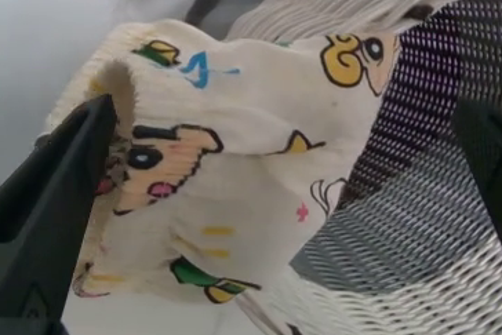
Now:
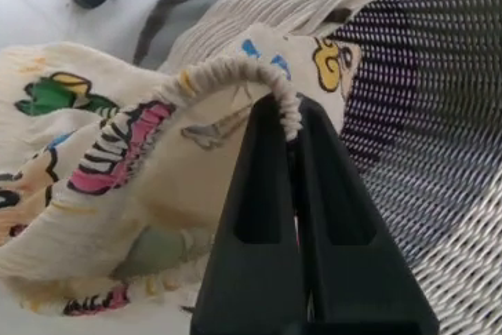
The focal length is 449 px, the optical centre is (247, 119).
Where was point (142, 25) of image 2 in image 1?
[191, 3]
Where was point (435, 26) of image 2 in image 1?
[486, 37]
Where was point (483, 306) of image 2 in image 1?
out of view
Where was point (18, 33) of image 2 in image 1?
out of view
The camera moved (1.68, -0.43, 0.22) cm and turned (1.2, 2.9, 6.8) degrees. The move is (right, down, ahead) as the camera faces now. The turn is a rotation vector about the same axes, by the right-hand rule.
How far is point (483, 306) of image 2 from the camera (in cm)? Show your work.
Match in image 1: out of view, so can't triangulate
Depth ~ 37.6 cm
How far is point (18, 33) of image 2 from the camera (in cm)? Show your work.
Match in image 1: out of view, so can't triangulate
Depth ~ 50.2 cm
